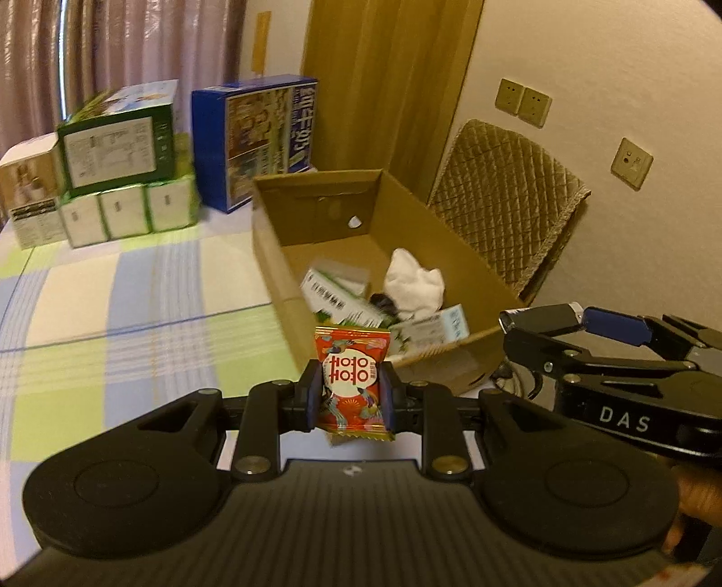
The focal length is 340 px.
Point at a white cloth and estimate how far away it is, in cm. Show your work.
Position in the image: (414, 288)
Edges: (385, 279), (442, 297)
Apparent size = sqrt((442 - 385)^2 + (297 - 279)^2) = 60 px
Actual size ≈ 8.0 cm
Depth = focal length * actual size / apparent size = 340 * 8.0 / 60 = 45.3 cm
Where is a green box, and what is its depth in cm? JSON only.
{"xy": [118, 139], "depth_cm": 38.7}
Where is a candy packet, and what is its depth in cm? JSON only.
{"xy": [349, 353], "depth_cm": 15.9}
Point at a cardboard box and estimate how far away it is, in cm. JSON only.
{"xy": [252, 127], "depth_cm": 53.5}
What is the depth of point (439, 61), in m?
0.77
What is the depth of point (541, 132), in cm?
68.7
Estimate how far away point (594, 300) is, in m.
0.66
